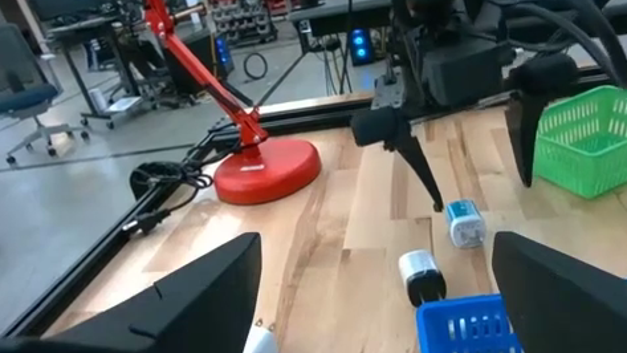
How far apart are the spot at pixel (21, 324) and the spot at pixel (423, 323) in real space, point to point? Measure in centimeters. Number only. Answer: 37.1
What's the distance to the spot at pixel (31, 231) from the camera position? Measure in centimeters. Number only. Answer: 269.5
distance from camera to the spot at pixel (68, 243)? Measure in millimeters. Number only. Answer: 2447
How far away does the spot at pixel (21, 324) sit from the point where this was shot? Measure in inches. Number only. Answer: 16.0
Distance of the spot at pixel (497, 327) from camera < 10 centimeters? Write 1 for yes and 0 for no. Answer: 0
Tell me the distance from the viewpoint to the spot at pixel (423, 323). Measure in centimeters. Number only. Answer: 24.4
